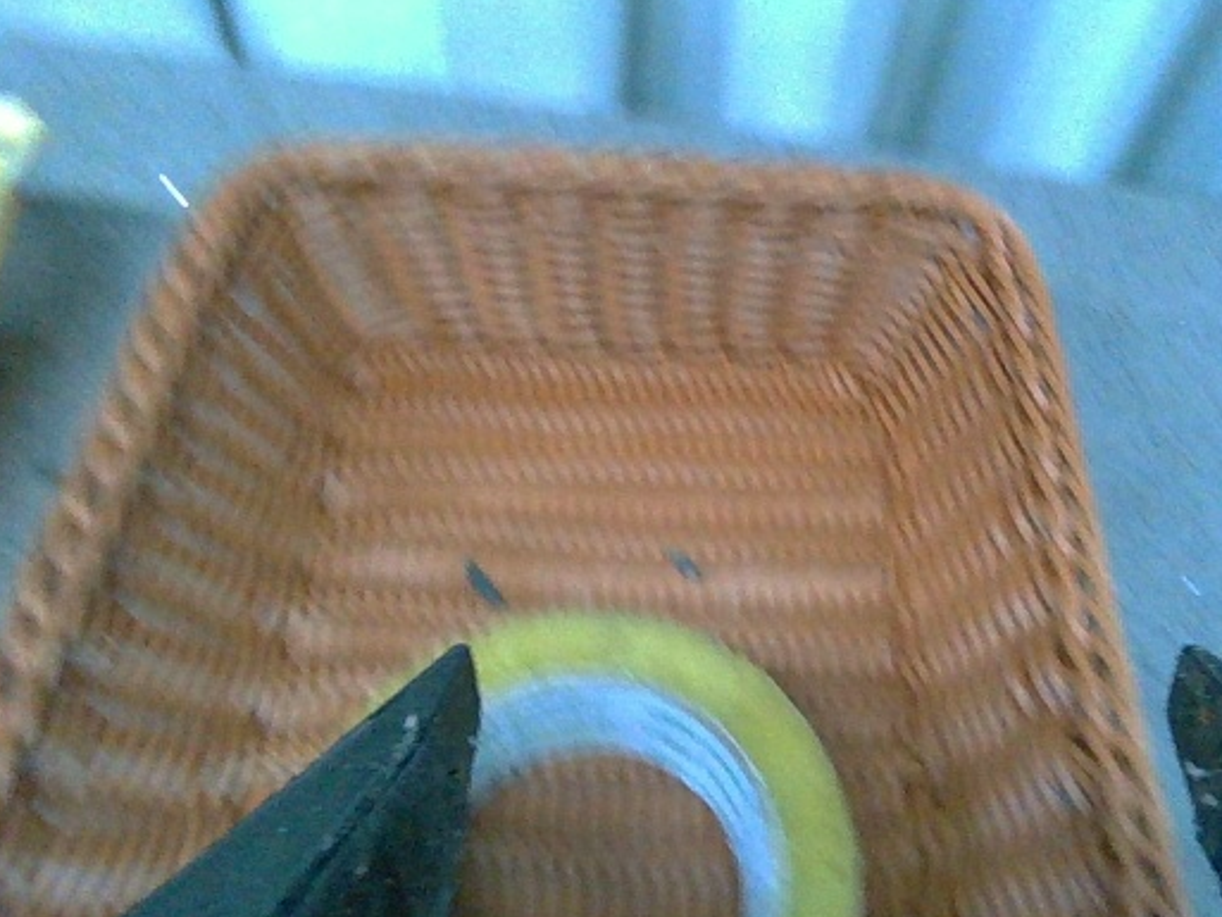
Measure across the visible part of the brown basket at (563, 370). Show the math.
True size ≈ 23.4 cm
Opposite edges: (24, 573), (1103, 589)
Size in pixels = √((1103 − 24)² + (589 − 573)²) = 1079 px
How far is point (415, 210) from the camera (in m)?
0.286
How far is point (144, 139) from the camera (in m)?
0.336
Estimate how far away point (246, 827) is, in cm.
7.4
